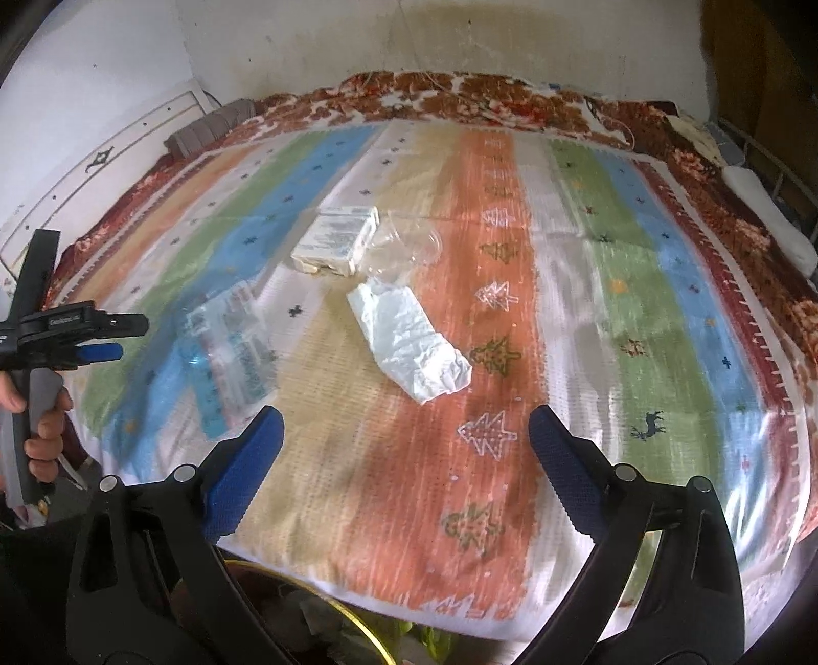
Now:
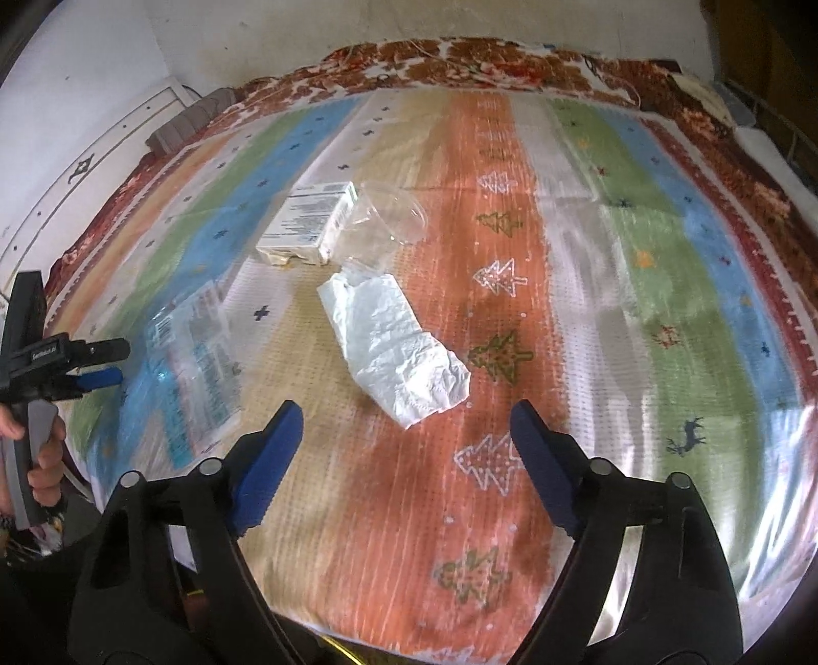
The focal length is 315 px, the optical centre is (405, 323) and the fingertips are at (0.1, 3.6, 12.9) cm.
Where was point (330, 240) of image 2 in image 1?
[358, 255]
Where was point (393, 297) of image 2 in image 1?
[411, 305]
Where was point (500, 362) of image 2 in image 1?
[495, 360]
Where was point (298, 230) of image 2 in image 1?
[330, 245]
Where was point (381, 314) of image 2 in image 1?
[402, 317]
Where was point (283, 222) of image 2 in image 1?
[316, 236]
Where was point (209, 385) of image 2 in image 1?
[246, 368]
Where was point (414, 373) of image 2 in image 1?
[428, 363]
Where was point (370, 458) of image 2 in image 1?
[391, 427]
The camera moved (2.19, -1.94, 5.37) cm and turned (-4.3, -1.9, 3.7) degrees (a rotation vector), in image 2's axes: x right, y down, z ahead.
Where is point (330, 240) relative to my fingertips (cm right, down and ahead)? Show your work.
Same point in image 1: (358, 255)
Lens distortion: small
With the camera's turn undone = (358, 255) rotated by (4.3, 1.9, -3.7) degrees = (363, 233)
Shift in x = 363 - 330 = 33 px
Pixels from centre = 363 - 405 = -42 px
Depth = (focal length · move right - pixels from centre · move ahead) / shift = (315 · 2.19 - (-42) · 5.37) / 33 = (689.85 - (-225.54)) / 33 = 915.39 / 33 = 27.7 cm
Right of the camera ≈ -7.0 cm
Down from the camera ≈ -7.7 cm
From the fingertips = (right, down, depth) - fingertips = (-7.0, -7.7, 27.7) - (0.1, 3.6, 12.9) = (-7.1, -11.3, 14.8) cm
Between the fingers? no
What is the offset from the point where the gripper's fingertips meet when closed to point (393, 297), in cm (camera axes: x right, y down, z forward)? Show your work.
Same point in image 1: (411, 305)
Lens distortion: small
With the camera's turn undone = (411, 305) rotated by (4.3, 1.9, -3.7) degrees = (420, 280)
Shift in x = 420 - 393 = 27 px
Pixels from centre = 420 - 405 = 15 px
Depth = (focal length · move right - pixels from centre · move ahead) / shift = (315 · 2.19 - 15 · 5.37) / 27 = (689.85 - 80.55) / 27 = 609.3 / 27 = 22.6 cm
Right of the camera = (x - centre x) · depth / focal length = (393 - 405) · 22.6 / 315 = -0.9 cm
Down from the camera = (y - centre y) · depth / focal length = (297 - 323) · 22.6 / 315 = -1.9 cm
From the fingertips = (right, down, depth) - fingertips = (-0.9, -1.9, 22.6) - (0.1, 3.6, 12.9) = (-1.0, -5.5, 9.7) cm
Between the fingers? no
